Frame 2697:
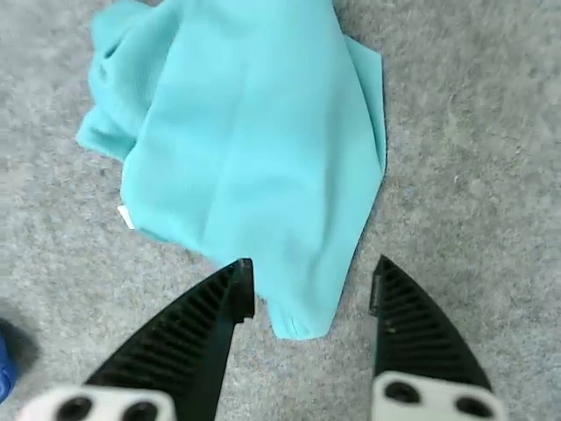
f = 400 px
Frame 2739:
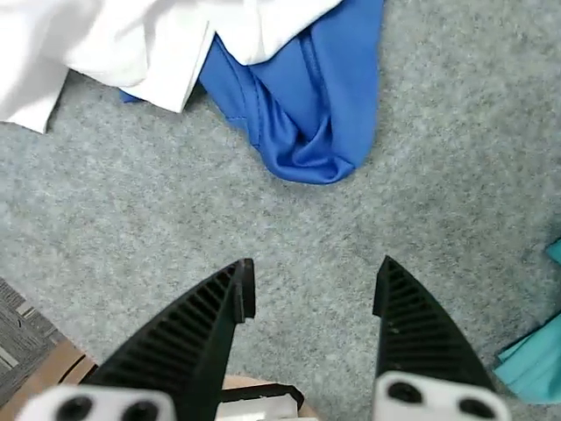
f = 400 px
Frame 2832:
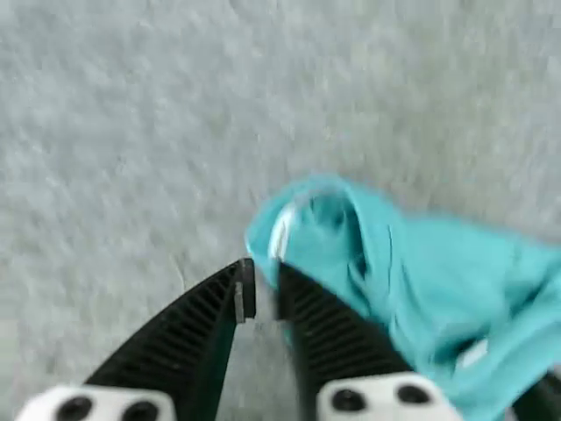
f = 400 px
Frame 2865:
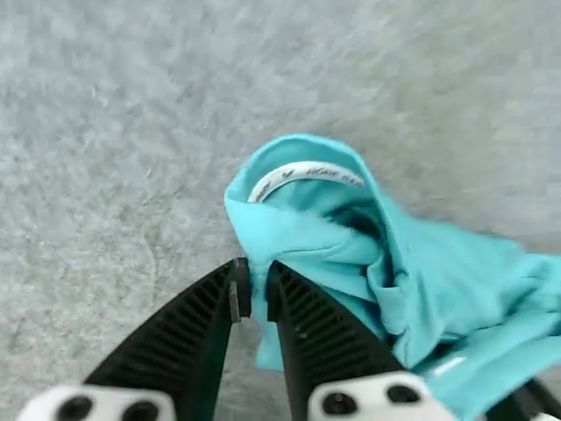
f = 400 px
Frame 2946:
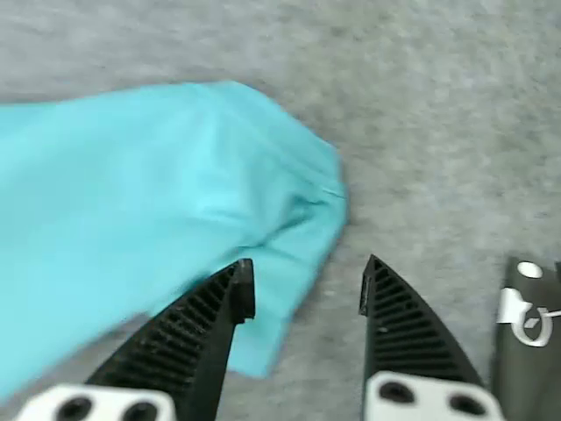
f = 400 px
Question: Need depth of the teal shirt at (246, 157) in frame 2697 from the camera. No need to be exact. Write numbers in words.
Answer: Twenty-four centimetres.

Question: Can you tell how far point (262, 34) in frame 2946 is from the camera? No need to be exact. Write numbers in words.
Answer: Twenty-three centimetres.

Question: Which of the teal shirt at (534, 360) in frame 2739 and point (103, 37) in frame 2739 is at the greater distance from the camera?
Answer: The teal shirt at (534, 360) in frame 2739.

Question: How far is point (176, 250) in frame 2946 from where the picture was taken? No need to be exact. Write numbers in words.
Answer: Twenty-two centimetres.

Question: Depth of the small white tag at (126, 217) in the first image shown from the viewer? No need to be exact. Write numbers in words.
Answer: Twenty-four centimetres.

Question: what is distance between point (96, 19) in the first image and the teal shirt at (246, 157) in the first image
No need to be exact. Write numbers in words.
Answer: Eleven centimetres.

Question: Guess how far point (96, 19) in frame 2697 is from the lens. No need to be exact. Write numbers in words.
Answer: Twenty-two centimetres.

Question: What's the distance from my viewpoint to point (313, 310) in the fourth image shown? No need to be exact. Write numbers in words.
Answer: Ten centimetres.

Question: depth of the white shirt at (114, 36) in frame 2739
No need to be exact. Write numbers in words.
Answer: Twenty-one centimetres.

